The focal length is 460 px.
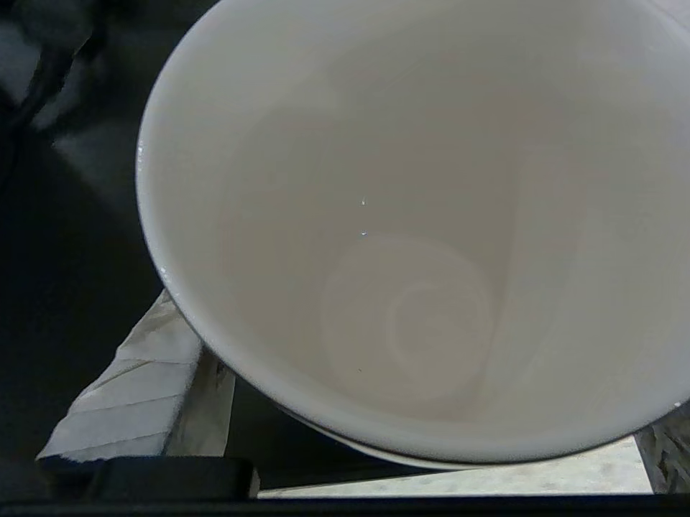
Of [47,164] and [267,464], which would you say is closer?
[267,464]

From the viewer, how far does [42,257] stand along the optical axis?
0.200m

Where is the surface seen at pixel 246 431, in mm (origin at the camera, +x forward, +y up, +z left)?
(174, -64, 36)

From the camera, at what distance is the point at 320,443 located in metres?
0.173

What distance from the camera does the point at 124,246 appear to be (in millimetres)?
203

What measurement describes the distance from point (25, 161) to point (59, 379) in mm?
102

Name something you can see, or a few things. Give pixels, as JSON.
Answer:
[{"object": "cup", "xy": [451, 230]}]

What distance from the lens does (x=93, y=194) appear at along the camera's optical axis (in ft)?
0.697

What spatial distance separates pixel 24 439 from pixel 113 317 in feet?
0.163

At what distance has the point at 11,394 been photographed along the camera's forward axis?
0.179m

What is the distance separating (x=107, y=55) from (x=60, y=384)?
163 millimetres

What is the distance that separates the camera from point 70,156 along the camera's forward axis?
220 millimetres

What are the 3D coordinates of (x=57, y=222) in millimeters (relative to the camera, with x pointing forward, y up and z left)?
(207, 15, 122)

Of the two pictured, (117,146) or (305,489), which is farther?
(117,146)

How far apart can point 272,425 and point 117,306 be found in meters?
0.079

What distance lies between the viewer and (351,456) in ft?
0.554

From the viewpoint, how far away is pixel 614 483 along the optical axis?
6.68 inches
